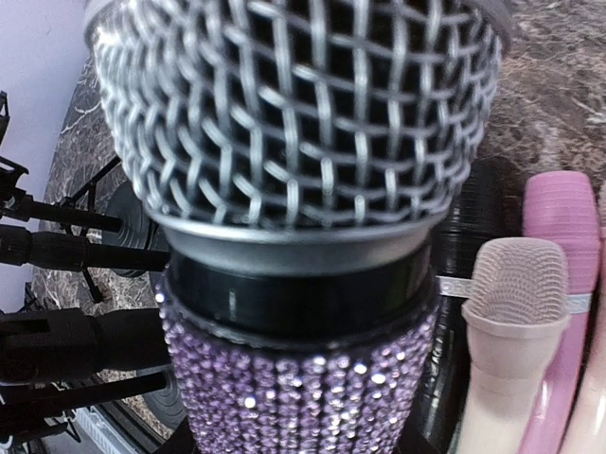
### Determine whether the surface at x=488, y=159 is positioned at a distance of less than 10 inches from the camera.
Yes

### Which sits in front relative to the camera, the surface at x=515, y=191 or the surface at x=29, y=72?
The surface at x=515, y=191

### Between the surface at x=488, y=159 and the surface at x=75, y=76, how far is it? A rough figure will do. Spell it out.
Thirty-three inches

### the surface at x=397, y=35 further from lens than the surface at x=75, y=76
No

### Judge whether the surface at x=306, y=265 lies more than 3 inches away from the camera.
No

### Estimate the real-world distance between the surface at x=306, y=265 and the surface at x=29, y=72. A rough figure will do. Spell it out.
Thirty-two inches

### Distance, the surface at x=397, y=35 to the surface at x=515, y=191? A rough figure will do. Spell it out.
Seven inches

